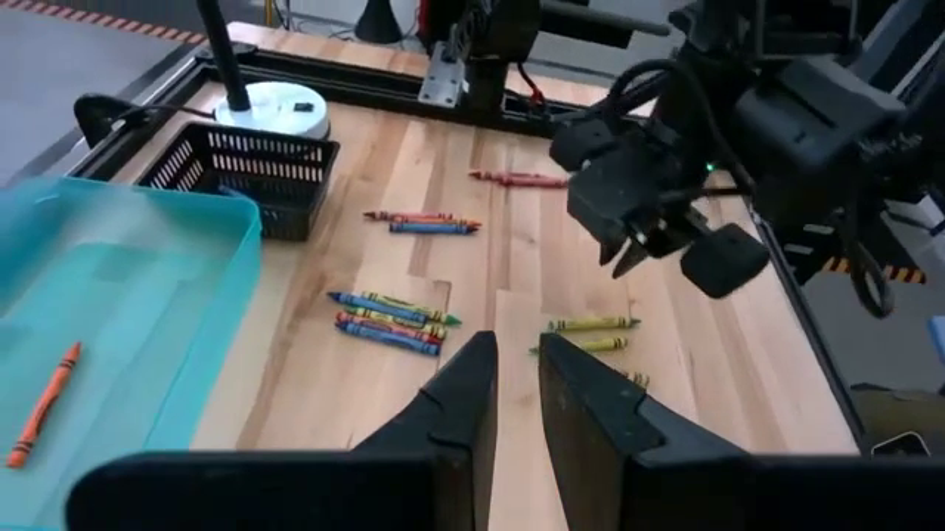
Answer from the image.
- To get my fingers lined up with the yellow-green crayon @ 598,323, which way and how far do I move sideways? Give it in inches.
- 4.0 in right
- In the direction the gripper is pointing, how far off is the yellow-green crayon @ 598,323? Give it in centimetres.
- 30.5 cm
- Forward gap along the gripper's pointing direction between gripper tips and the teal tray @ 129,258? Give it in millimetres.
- 300 mm
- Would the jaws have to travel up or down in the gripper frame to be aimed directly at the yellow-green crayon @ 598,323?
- Down
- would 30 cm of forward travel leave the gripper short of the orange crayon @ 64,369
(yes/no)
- No
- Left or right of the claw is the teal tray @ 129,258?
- Left
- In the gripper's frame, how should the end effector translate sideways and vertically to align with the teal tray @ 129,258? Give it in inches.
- 12.6 in left and 3.1 in down
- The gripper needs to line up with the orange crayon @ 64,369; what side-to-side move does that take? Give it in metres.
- 0.308 m left
